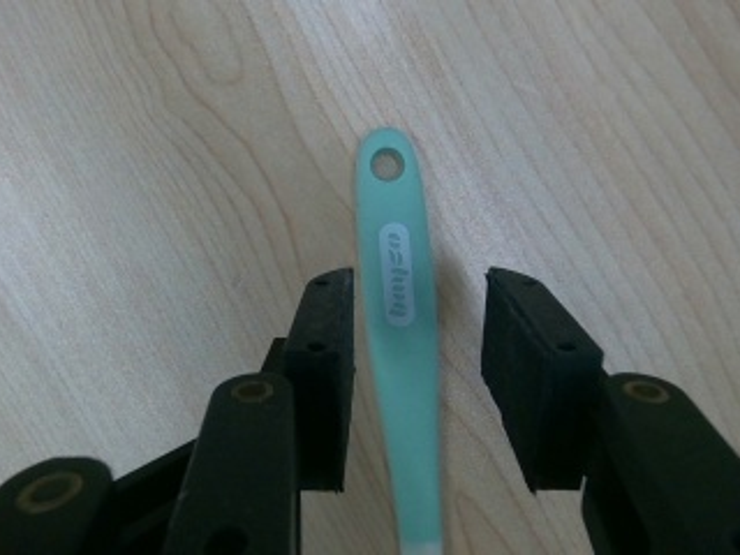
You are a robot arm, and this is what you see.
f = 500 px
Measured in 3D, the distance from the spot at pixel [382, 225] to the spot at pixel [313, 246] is 1.8 cm.
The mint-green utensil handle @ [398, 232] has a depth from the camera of 12.3 cm.
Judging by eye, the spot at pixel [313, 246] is 12.6 cm from the camera.
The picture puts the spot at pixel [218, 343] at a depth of 12.9 cm.
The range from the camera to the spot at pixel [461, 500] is 13.3 cm.
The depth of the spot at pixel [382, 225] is 12.3 cm.
